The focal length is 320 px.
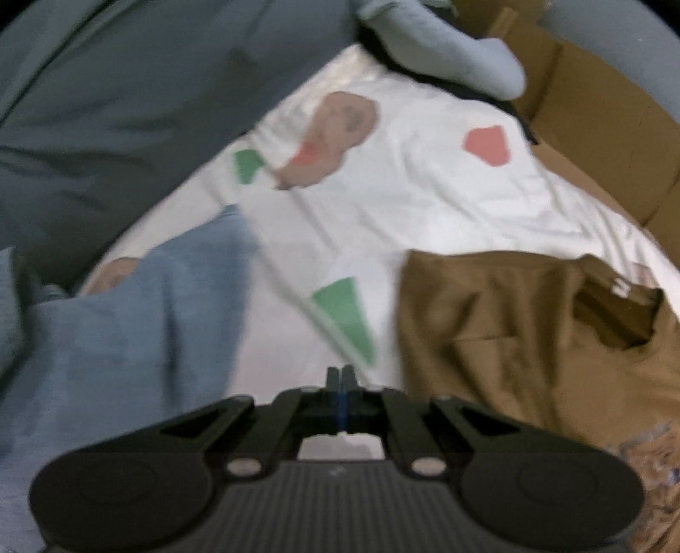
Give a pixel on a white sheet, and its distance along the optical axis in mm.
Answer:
(425, 203), 284 mm

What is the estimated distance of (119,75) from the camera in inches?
6.36

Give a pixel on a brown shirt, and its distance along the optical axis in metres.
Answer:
(510, 332), 0.229 metres

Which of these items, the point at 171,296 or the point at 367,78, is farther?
the point at 367,78

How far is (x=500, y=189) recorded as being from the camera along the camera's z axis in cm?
30.2

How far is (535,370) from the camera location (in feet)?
0.687

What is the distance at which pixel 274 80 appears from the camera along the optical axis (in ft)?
0.906

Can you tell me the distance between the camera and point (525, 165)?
12.82 inches

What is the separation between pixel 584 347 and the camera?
0.725 ft

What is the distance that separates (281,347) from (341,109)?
25.9cm

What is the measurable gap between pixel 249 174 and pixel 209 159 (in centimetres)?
5.5

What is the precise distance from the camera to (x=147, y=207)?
0.276 m

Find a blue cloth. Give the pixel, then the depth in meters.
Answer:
(140, 323), 0.207 meters

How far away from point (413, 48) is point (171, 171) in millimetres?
311

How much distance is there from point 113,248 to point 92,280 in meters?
0.040

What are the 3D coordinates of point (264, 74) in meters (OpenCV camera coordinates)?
(-0.075, -0.233, 0.263)

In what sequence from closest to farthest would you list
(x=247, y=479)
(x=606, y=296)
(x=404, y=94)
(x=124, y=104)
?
1. (x=247, y=479)
2. (x=124, y=104)
3. (x=606, y=296)
4. (x=404, y=94)

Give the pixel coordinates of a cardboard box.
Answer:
(594, 127)

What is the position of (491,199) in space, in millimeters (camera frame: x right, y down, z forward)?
(158, -107, 293)

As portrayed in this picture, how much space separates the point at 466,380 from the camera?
8.08 inches
